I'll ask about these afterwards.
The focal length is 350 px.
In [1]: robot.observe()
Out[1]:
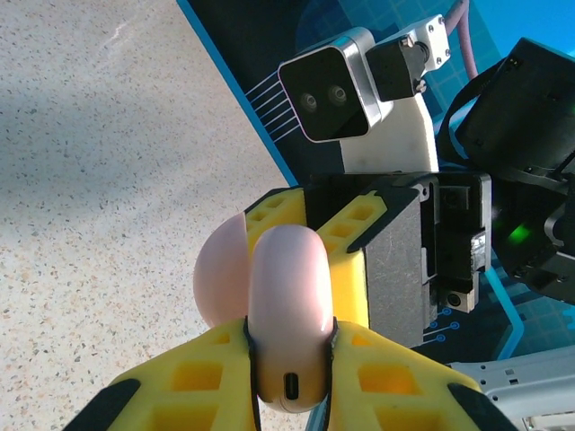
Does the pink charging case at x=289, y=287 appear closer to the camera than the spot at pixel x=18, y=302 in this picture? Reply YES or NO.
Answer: YES.
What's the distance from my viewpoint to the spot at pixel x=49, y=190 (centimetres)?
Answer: 27.5 cm.
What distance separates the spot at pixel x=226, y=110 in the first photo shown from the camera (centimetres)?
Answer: 59.3 cm.
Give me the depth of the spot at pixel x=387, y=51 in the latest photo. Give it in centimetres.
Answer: 14.1 cm.
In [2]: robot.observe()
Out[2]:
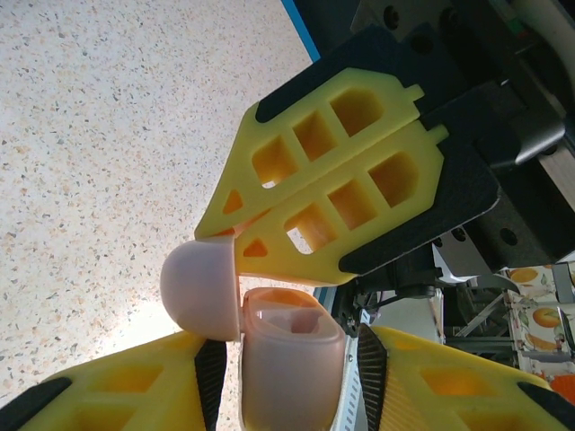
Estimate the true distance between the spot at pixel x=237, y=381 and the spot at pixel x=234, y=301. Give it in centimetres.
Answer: 29.2 cm.
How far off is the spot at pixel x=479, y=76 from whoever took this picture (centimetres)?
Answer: 8.6 cm.
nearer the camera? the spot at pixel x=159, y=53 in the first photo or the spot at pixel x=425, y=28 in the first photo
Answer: The spot at pixel x=425, y=28 in the first photo.
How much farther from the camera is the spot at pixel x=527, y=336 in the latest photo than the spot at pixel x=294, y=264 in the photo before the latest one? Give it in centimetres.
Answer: 326.2 cm.
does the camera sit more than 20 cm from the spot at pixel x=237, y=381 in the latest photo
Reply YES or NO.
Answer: YES.
